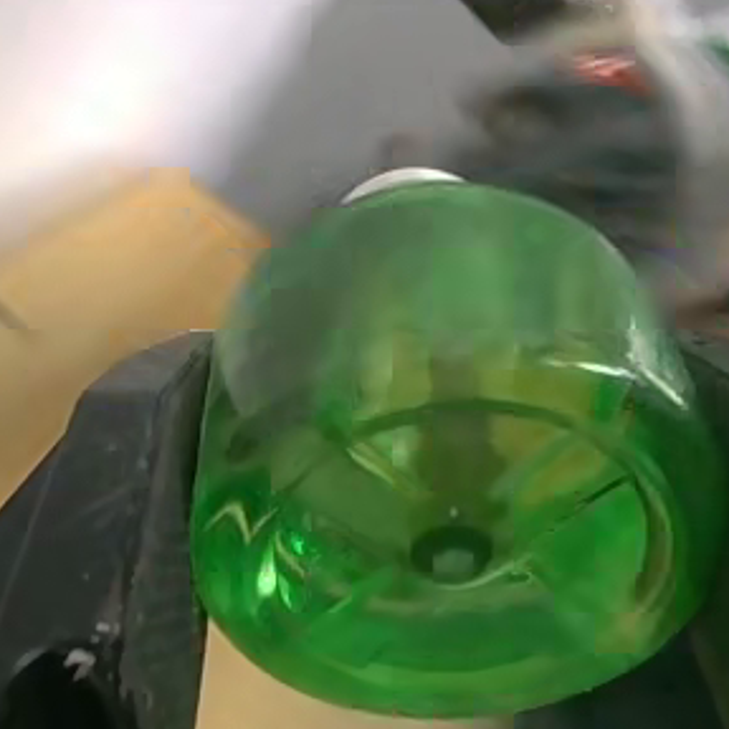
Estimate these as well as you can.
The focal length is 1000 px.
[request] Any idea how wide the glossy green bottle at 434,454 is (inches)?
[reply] 1.6 inches
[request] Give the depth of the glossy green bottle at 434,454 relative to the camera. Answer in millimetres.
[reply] 72 millimetres
